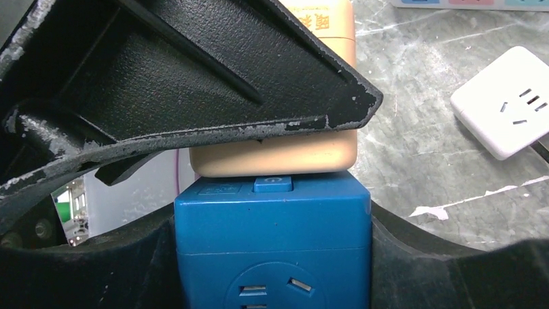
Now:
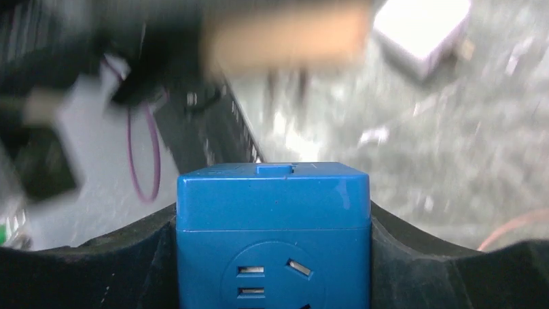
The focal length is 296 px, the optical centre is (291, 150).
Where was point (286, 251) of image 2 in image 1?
moved
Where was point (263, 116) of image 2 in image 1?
hidden
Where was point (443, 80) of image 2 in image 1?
[528, 167]
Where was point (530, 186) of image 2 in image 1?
out of view
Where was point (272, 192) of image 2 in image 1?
moved
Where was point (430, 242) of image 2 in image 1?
on the gripper
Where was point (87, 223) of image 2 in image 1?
hidden
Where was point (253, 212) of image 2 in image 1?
moved
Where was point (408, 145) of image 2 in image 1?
[470, 233]
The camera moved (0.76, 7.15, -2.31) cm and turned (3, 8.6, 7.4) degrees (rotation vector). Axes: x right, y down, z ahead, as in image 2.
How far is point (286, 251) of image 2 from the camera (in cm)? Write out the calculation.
In image 1: it moved, so can't triangulate
Depth ≈ 8.4 cm
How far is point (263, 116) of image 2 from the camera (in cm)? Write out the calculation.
In image 1: hidden, so can't triangulate
Depth ≈ 36.1 cm
